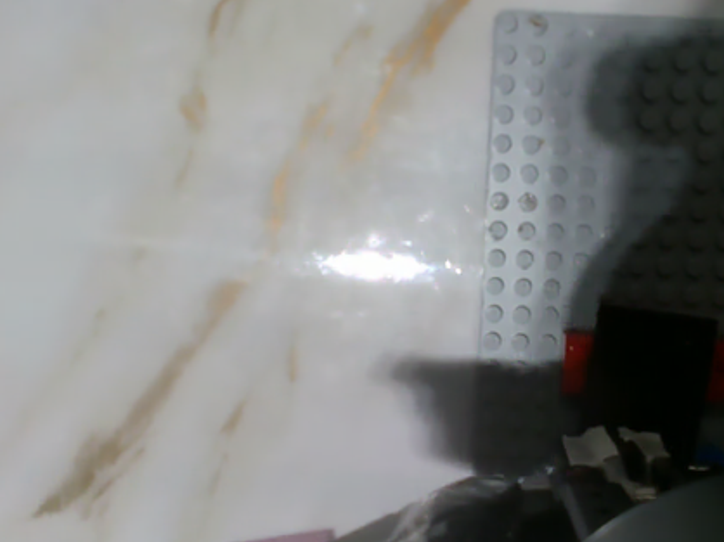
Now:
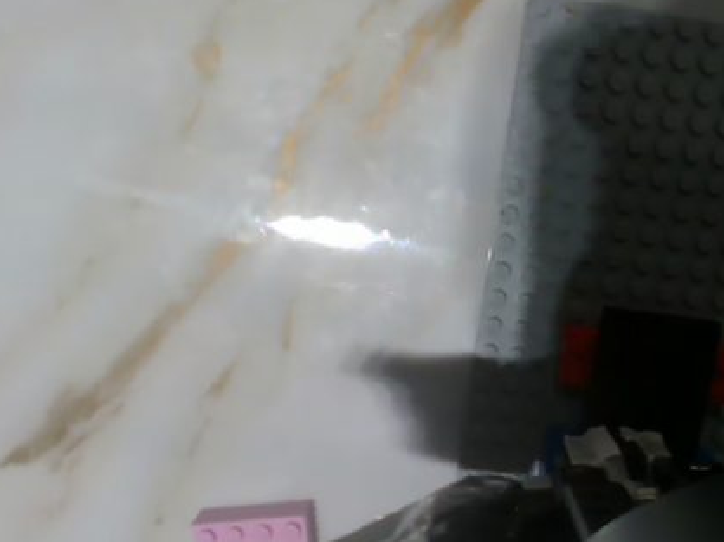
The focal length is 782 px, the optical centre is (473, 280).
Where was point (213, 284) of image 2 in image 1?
[218, 324]
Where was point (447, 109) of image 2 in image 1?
[427, 133]
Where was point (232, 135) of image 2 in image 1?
[223, 179]
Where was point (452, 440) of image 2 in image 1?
[465, 457]
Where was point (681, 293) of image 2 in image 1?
[679, 292]
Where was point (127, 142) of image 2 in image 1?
[125, 196]
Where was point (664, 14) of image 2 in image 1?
[631, 17]
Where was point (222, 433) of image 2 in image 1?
[240, 469]
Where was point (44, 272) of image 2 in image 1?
[59, 327]
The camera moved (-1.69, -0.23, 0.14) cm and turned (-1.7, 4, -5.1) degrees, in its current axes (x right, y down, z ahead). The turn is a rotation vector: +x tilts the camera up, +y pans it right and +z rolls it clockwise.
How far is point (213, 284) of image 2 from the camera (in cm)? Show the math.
In image 1: (218, 324)
Lens distortion: small
Without the rotation = (218, 324) rotated by (1.7, -4, 5.1) degrees = (154, 276)
Parallax in x = 154 − 213 = -59 px
Pixels from centre = 154 − 473 = -319 px
Depth = (focal length × move right − pixels from centre × move ahead) ÷ parallax = (782 × (-1.69) − (-319) × 0.14) ÷ (-59) = (-1321.58 − (-44.66)) ÷ (-59) = -1276.92 ÷ (-59) = 21.6 cm
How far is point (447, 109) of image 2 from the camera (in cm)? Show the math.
In image 1: (427, 133)
Lens distortion: small
Without the rotation = (427, 133) rotated by (1.7, -4, 5.1) degrees = (386, 102)
Parallax in x = 386 − 447 = -61 px
Pixels from centre = 386 − 473 = -87 px
Depth = (focal length × move right − pixels from centre × move ahead) ÷ parallax = (782 × (-1.69) − (-87) × 0.14) ÷ (-61) = (-1321.58 − (-12.18)) ÷ (-61) = -1309.4 ÷ (-61) = 21.5 cm
